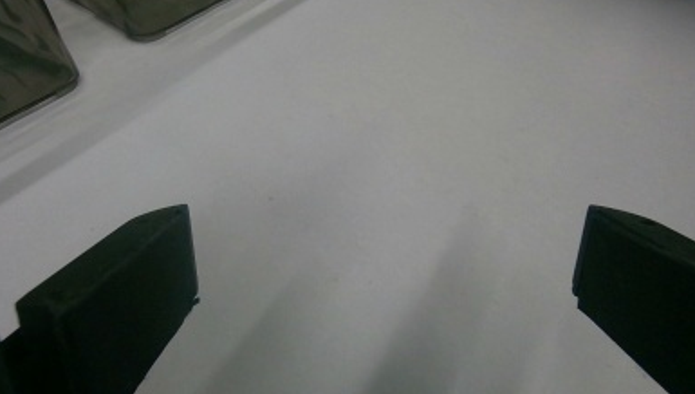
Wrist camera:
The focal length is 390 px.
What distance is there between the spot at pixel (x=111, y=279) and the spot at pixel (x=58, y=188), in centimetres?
Around 10.5 centimetres.
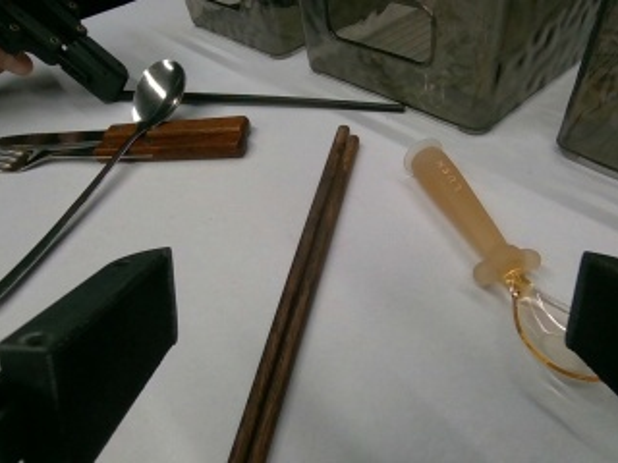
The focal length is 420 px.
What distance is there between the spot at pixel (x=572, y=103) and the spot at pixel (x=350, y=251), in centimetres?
Around 12.3 centimetres.
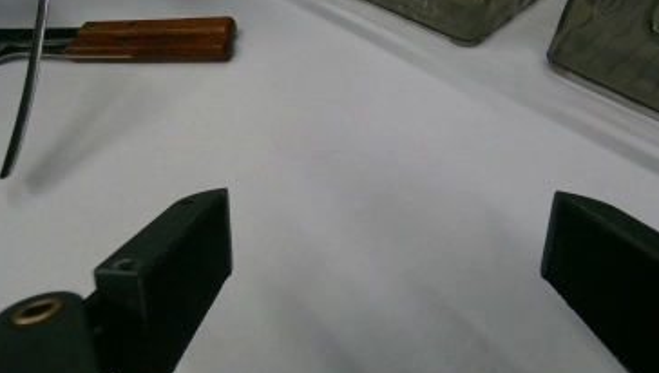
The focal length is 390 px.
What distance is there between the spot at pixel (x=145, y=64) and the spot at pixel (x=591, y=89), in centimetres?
Around 23.6 centimetres.
